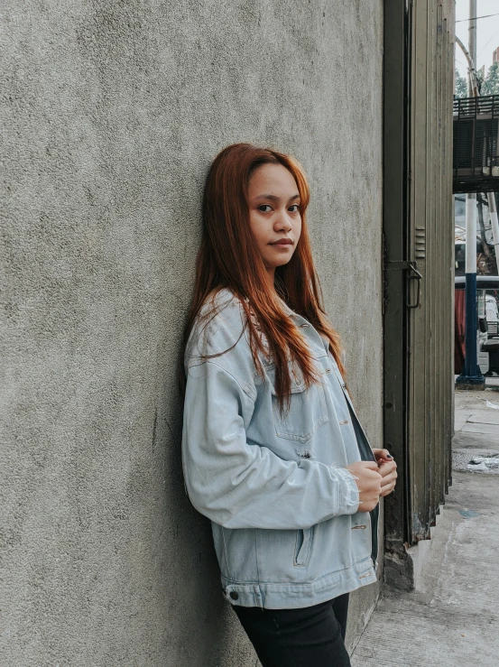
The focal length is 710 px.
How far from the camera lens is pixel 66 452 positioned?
47.6 inches

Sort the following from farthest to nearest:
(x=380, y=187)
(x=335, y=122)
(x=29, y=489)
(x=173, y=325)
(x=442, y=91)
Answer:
(x=442, y=91)
(x=380, y=187)
(x=335, y=122)
(x=173, y=325)
(x=29, y=489)

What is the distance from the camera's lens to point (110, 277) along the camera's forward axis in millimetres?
1334

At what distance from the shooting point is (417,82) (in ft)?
12.6

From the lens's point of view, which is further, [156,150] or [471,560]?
[471,560]

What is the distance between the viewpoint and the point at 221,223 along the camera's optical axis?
5.64 ft

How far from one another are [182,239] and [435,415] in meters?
3.15

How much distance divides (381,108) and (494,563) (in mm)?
2664

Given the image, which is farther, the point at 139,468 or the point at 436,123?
the point at 436,123

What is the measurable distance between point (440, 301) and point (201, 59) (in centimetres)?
341

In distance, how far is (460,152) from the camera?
9039 millimetres

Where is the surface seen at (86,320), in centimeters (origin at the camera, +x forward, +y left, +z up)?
(126, 29, 2)

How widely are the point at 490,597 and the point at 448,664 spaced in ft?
2.60

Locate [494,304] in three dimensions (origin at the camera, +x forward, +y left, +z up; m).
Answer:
(15.40, -5.32, 0.63)

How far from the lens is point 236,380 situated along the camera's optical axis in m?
1.53

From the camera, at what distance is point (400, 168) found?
12.3 ft

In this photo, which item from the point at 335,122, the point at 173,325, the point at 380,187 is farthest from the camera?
the point at 380,187

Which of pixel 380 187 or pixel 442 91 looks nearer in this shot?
pixel 380 187

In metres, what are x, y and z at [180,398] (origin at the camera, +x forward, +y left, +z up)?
(1.65, 0.16, -0.15)

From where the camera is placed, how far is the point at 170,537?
1.62 metres

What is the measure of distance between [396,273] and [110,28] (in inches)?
108

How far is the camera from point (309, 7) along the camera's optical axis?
99.8 inches

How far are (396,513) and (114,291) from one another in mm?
2881
